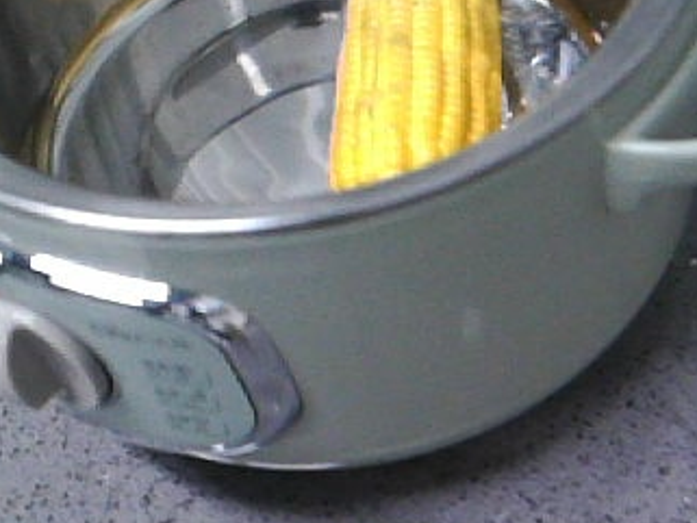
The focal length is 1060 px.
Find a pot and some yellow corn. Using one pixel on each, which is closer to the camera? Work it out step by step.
Pot: pixel (87, 74), depth ≈ 36.6 cm
Yellow corn: pixel (420, 46), depth ≈ 30.9 cm
Compare the depths: 30.9 < 36.6
Closer: yellow corn
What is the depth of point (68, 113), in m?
0.358
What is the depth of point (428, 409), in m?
0.300
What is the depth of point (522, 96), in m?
0.340
